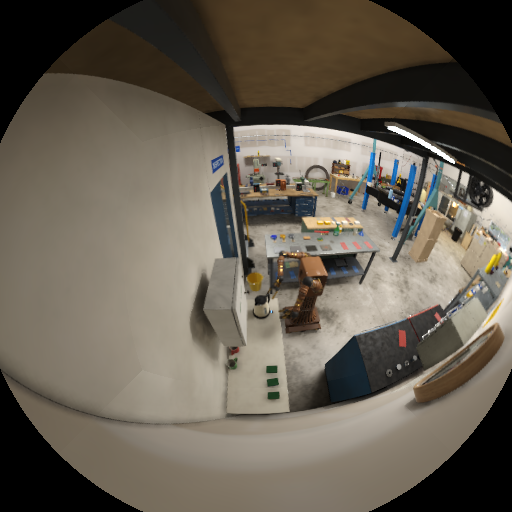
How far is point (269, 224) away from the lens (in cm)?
503.1

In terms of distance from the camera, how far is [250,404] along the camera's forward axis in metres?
0.973

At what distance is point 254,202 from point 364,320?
4.947 m

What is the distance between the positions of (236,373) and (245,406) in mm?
313

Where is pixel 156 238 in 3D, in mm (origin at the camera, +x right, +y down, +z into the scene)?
(-339, -60, 504)

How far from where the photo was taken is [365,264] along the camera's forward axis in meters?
3.392

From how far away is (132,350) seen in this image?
31.1 centimetres

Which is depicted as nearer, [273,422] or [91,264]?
[91,264]

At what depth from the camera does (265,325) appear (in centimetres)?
157.3

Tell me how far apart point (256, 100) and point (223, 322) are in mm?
2123

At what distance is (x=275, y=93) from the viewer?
1.061m

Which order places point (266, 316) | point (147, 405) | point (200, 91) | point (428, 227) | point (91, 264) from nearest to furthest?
point (91, 264) → point (147, 405) → point (200, 91) → point (266, 316) → point (428, 227)

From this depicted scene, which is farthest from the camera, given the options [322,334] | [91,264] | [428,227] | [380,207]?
[380,207]

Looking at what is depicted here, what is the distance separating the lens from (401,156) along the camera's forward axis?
19.964 ft

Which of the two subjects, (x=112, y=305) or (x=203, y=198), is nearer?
(x=112, y=305)

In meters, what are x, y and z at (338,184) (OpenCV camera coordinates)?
(4.390, -3.804, 7.679)

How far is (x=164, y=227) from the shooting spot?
559 mm

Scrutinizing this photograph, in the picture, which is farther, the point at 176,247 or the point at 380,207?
the point at 380,207

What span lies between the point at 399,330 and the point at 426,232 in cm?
375.7

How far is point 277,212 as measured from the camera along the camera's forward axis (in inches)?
196.47

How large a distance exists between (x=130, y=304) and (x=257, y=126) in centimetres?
818.0

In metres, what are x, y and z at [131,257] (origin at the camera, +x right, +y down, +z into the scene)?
(-0.338, 0.004, 0.372)

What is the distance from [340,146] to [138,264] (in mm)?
9263
